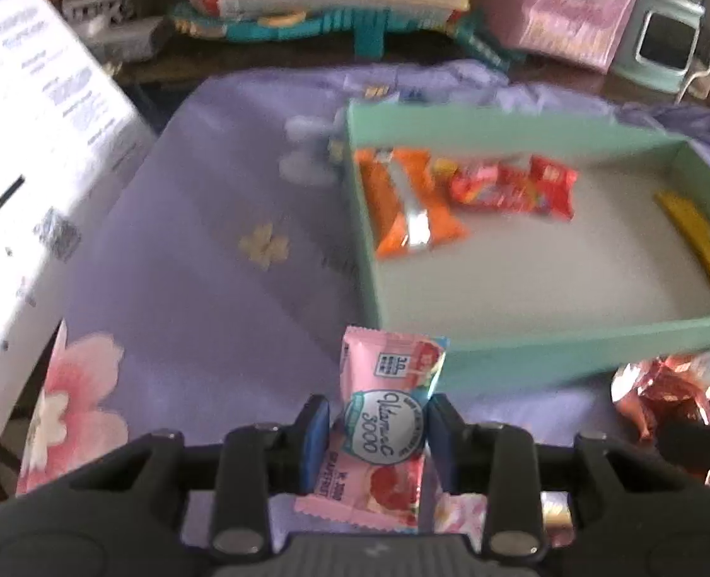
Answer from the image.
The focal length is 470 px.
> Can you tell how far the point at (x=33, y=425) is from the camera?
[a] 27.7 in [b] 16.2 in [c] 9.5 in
c
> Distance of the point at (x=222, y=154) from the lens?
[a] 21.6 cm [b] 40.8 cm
b
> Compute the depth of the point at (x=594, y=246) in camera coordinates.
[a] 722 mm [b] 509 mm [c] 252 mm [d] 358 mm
d
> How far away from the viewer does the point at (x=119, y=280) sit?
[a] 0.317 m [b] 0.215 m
a
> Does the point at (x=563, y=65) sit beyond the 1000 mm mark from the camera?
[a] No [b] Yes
a
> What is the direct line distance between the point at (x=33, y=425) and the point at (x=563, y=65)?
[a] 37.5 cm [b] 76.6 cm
b
